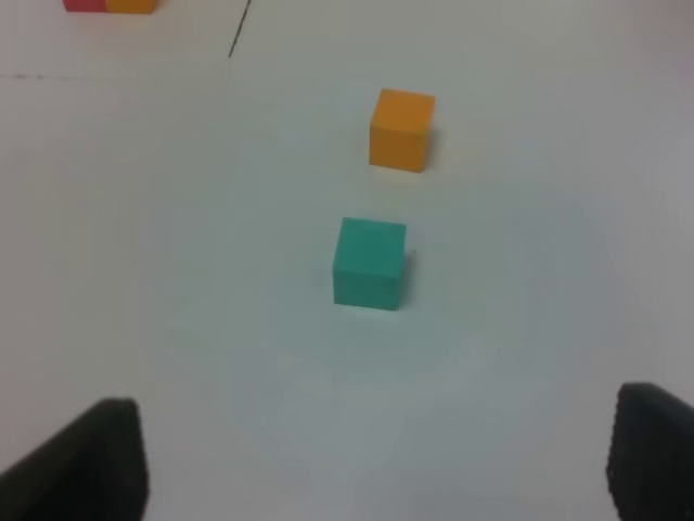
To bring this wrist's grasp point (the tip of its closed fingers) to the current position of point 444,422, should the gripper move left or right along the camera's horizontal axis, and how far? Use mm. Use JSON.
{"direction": "right", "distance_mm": 50}

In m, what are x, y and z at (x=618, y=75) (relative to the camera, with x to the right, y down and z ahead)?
(0.227, -0.157, 0.548)

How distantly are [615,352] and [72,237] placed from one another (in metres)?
0.36

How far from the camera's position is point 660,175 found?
0.47m

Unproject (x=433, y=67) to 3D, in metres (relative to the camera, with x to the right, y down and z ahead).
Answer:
(0.076, -0.168, 0.560)

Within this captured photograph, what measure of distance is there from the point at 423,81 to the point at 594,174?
0.529 ft

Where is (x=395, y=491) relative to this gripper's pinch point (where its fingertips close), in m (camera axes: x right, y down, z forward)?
(0.021, 0.086, 0.219)

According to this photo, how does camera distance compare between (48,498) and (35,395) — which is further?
(35,395)

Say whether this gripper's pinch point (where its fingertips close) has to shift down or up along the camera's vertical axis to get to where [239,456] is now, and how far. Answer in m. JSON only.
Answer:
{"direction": "down", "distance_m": 0.072}

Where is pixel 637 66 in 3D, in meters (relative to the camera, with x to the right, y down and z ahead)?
(0.246, -0.166, 0.555)

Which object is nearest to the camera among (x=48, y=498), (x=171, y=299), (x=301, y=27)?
(x=48, y=498)

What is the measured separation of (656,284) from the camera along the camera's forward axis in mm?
415

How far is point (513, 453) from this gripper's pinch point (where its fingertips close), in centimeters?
25.5

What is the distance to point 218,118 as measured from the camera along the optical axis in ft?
1.72

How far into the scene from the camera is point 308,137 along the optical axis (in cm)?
50.9

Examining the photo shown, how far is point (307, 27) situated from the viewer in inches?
23.63

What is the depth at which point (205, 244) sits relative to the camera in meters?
0.44

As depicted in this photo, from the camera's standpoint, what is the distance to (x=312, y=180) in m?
0.48

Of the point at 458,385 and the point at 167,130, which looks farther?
the point at 167,130

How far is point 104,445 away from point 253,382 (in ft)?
0.92

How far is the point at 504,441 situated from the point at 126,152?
0.34 meters

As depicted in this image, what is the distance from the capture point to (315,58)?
0.57 m

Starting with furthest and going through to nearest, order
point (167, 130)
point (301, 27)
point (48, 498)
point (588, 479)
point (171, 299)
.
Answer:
point (301, 27) → point (167, 130) → point (171, 299) → point (588, 479) → point (48, 498)

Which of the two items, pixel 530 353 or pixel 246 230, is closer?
pixel 530 353

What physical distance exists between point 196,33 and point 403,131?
0.26 metres

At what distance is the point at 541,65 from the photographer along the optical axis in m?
0.56

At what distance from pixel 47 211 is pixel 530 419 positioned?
35.1 centimetres
